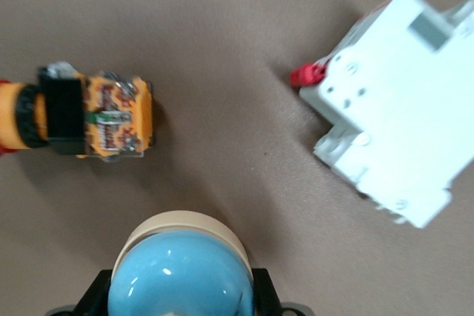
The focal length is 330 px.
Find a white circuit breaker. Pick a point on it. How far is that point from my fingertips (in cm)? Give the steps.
Where the fingertips would meet: at (183, 282), depth ≈ 16.4 cm
White circuit breaker: at (394, 90), depth ≈ 11.6 cm
Forward = object depth - fingertip depth = 11.6 - 16.4 = -4.8 cm
Right of the fingertips ≈ 7.8 cm
Down from the fingertips ≈ -8.6 cm
Distance = √(forward² + right² + down²) = √((-4.8)² + 7.8² + (-8.6)²) = 12.6 cm
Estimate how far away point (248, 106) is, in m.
0.154
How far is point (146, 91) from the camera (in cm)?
14.1
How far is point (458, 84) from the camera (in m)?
0.114
